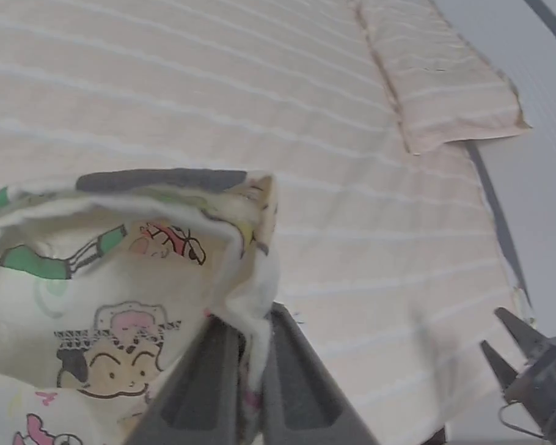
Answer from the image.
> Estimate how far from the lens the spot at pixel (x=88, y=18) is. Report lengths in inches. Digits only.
13.3
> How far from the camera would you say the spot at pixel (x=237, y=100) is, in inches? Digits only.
17.5
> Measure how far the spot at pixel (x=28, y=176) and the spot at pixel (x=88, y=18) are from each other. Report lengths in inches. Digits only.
10.3
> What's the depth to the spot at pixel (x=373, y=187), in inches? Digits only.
21.7
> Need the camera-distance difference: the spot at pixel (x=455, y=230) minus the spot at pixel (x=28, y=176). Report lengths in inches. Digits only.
16.7
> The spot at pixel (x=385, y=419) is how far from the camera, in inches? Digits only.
16.2
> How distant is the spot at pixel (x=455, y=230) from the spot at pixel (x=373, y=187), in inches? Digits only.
11.0
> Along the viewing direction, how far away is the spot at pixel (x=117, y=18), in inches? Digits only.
14.4
